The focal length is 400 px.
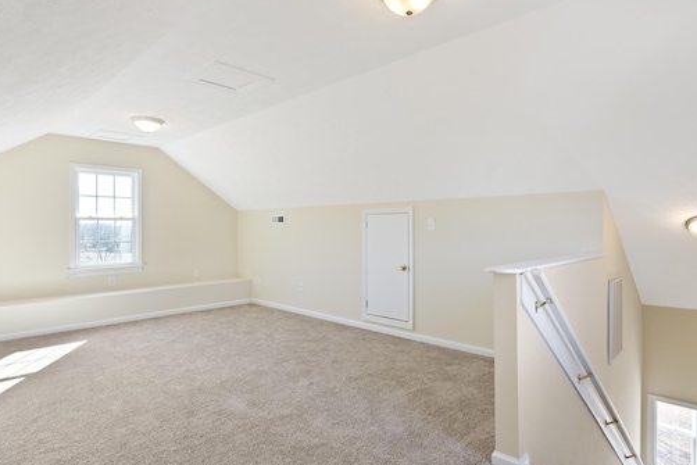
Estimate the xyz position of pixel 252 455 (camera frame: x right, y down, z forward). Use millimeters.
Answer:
(-563, 1307, 2335)

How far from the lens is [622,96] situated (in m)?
2.57

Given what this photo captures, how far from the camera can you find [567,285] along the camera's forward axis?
2797 mm

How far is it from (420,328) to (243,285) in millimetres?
3472

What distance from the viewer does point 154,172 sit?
634 centimetres

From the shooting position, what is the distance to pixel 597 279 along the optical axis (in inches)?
129

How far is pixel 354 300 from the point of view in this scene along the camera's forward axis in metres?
5.43

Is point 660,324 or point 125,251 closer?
point 660,324

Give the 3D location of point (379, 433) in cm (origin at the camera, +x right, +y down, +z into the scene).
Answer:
(20, 129, 257)

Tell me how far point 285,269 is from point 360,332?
188 centimetres

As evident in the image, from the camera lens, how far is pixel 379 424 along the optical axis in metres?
2.70

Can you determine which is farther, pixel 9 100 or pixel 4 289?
pixel 4 289

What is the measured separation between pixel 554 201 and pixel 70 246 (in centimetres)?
602

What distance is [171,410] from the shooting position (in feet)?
9.60

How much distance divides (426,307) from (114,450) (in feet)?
10.6

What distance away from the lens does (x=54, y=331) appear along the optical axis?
5.04 metres

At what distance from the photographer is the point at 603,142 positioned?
2938 mm

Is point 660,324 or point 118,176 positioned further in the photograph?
point 118,176

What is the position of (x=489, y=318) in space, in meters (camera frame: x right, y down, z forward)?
(1.43, 0.87, 4.07)

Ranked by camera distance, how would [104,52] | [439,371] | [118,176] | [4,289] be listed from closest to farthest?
[104,52], [439,371], [4,289], [118,176]

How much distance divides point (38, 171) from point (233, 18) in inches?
176

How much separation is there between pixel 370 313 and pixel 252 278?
8.94 feet

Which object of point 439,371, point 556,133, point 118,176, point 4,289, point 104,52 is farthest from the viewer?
point 118,176
